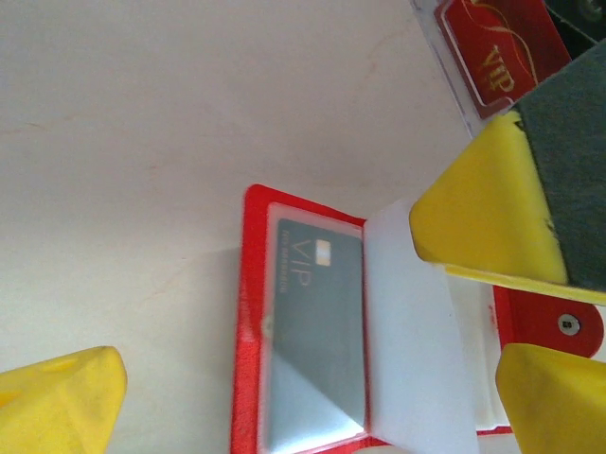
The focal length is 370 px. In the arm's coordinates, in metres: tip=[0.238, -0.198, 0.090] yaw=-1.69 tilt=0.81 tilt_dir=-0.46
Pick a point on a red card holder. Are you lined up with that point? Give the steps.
Red card holder: at (248, 331)
Spot straight below the gripper: (268, 358)
Error right in the image: about -0.007 m
Error up in the image: about 0.009 m
Image right, in the arm's axes = (cos(yaw), sin(yaw)) = (cos(-1.69), sin(-1.69)) = (-0.119, -0.993)
Image up, in the arm's axes = (-sin(yaw), cos(yaw)) = (0.993, -0.119)
Move = error right * image right + error up * image up = -0.007 * (-0.119, -0.993) + 0.009 * (0.993, -0.119) = (0.010, 0.006) m
Goal = tip + move = (0.238, -0.198) + (0.010, 0.006) = (0.248, -0.192) m
Length of the move = sqrt(0.010^2 + 0.006^2) = 0.012 m
Lined up (within 0.02 m)? 0.012 < 0.02, so yes
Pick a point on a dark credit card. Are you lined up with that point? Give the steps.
Dark credit card: at (317, 331)
Spot straight below the gripper: (268, 358)
Error right in the image: about 0.022 m
Error up in the image: about 0.010 m
Image right, in the arm's axes = (cos(yaw), sin(yaw)) = (cos(-1.69), sin(-1.69)) = (-0.119, -0.993)
Image up, in the arm's axes = (-sin(yaw), cos(yaw)) = (0.993, -0.119)
Move = error right * image right + error up * image up = 0.022 * (-0.119, -0.993) + 0.010 * (0.993, -0.119) = (0.007, -0.023) m
Goal = tip + move = (0.238, -0.198) + (0.007, -0.023) = (0.245, -0.221) m
Length of the move = sqrt(0.007^2 + (-0.023)^2) = 0.024 m
Lined up (within 0.02 m)? 0.024 >= 0.02, so no
